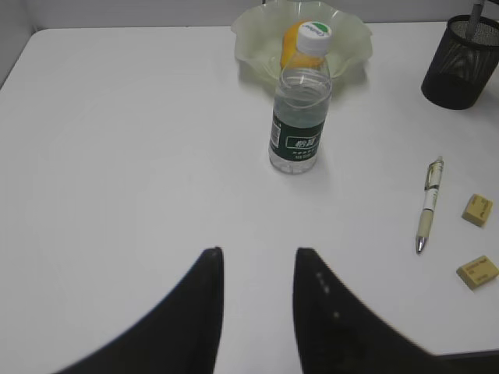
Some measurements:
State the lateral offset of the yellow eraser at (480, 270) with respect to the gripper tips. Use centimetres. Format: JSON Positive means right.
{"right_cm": 21.2}
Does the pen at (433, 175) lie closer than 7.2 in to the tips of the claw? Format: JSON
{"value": false}
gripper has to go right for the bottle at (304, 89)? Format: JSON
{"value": true}
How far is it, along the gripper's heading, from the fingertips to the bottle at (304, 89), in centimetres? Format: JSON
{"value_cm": 27.2}
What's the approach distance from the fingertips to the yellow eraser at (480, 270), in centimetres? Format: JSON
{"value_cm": 20.8}
